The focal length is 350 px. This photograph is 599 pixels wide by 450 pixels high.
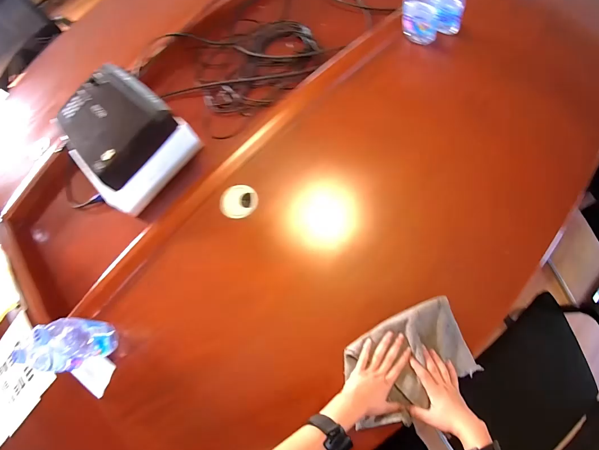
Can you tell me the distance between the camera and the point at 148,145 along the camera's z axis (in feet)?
1.913

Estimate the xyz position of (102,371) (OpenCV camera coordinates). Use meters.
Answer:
(-0.385, 0.285, 0.563)

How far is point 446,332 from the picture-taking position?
513 millimetres

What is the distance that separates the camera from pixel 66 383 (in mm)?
561

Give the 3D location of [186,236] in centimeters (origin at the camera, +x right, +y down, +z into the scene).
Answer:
(-21.3, 2.0, 63.6)

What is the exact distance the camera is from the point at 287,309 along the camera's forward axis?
0.576 meters

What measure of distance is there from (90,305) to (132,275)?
0.404ft

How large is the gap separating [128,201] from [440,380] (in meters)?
0.683

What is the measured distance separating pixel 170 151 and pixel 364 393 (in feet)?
1.838

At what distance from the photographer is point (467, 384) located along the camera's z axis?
0.802 meters

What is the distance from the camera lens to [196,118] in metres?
0.756

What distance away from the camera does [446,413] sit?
444 millimetres

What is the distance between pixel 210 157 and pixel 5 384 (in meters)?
0.780

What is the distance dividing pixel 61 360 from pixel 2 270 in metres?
0.380

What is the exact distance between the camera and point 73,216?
29.35 inches

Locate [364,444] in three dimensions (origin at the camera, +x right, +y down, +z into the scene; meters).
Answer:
(0.118, 0.350, 0.480)

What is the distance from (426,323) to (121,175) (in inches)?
23.29

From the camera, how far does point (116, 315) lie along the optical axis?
1.977 ft
